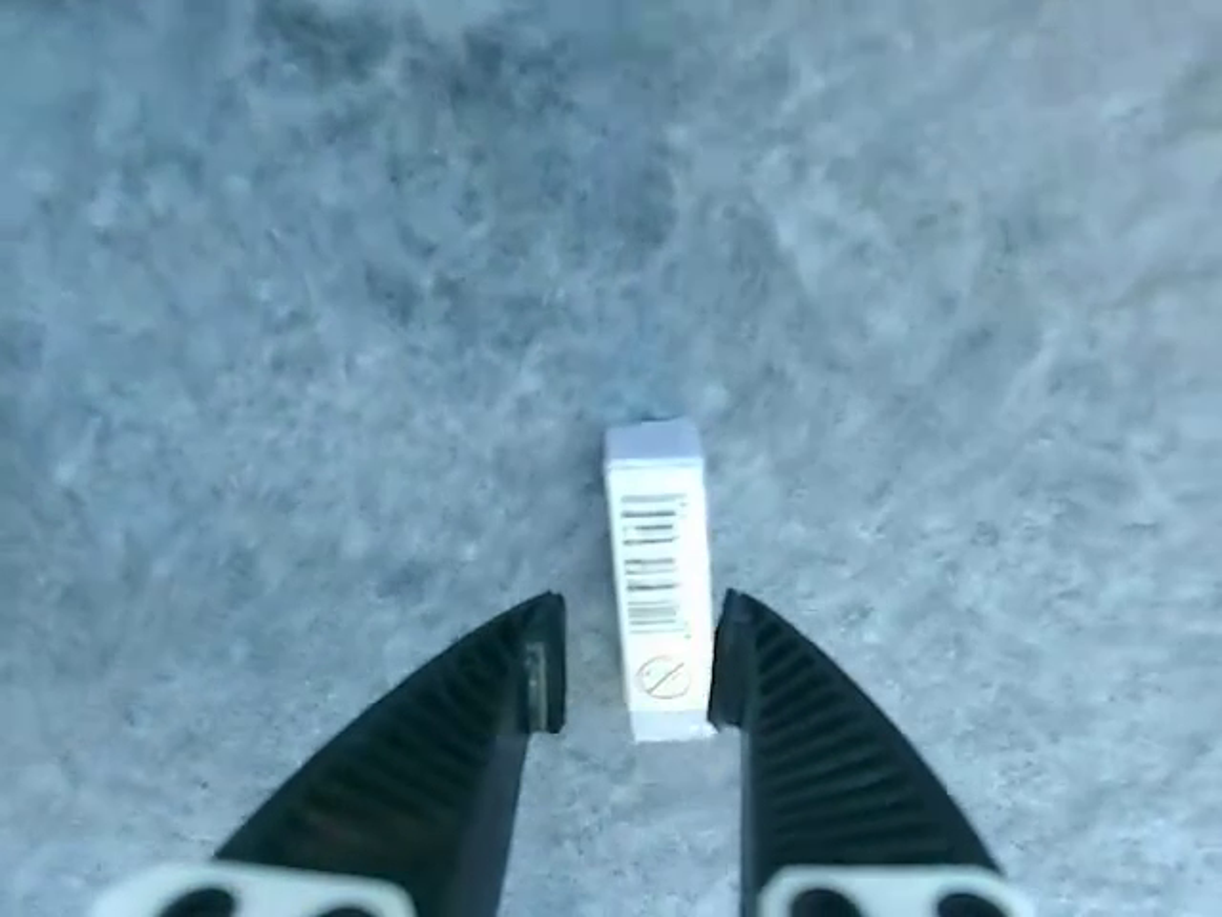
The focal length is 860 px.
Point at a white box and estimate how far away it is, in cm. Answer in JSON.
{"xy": [653, 545], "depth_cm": 13.7}
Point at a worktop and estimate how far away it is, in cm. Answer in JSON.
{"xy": [287, 287], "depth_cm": 13.6}
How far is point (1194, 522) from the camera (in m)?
0.154
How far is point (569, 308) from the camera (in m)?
0.138
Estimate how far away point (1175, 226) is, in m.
0.132
